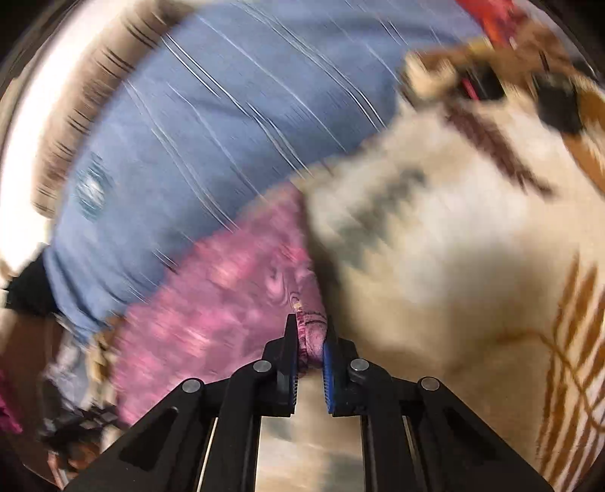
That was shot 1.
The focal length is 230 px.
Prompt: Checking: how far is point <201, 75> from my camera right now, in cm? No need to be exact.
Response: 27 cm

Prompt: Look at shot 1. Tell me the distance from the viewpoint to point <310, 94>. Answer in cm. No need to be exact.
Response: 28 cm

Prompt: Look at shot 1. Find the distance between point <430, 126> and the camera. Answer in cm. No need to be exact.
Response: 24 cm

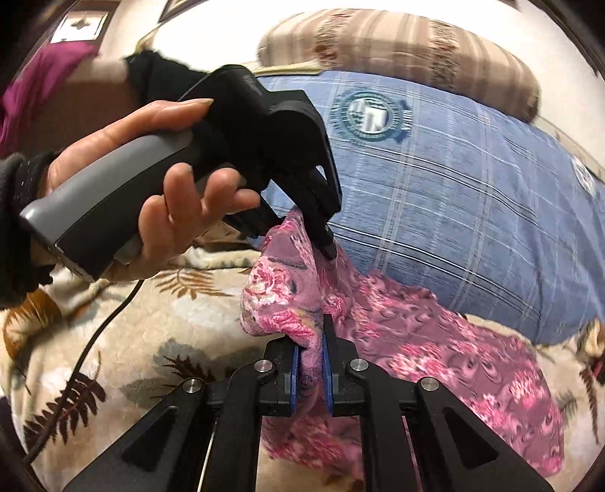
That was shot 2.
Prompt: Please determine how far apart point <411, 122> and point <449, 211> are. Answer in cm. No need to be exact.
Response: 18 cm

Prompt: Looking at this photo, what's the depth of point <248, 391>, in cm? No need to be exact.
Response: 7 cm

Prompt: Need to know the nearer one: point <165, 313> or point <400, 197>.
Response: Point <165, 313>

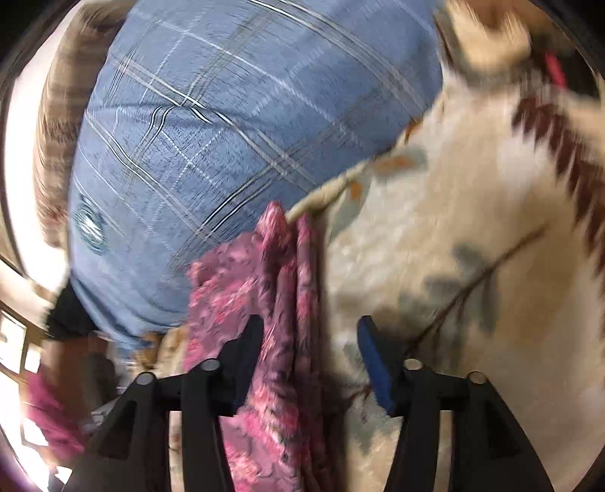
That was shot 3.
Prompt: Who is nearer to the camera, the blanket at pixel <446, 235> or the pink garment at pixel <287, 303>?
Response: The blanket

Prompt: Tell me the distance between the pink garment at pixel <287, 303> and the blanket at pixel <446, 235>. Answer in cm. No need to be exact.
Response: 12 cm

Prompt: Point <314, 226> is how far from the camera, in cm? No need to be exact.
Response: 24 cm

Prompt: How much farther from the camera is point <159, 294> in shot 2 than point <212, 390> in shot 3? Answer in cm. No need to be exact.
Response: 19 cm

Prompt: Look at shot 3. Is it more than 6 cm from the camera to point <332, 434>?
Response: Yes

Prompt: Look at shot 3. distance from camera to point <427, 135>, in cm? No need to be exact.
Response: 17 cm

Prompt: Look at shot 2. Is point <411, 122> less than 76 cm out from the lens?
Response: Yes

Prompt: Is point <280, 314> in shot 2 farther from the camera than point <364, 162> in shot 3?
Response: No

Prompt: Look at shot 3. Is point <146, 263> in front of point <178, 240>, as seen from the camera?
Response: No

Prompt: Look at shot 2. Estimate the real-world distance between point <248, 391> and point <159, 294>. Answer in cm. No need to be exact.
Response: 26 cm

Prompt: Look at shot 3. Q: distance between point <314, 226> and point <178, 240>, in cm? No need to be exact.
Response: 22 cm

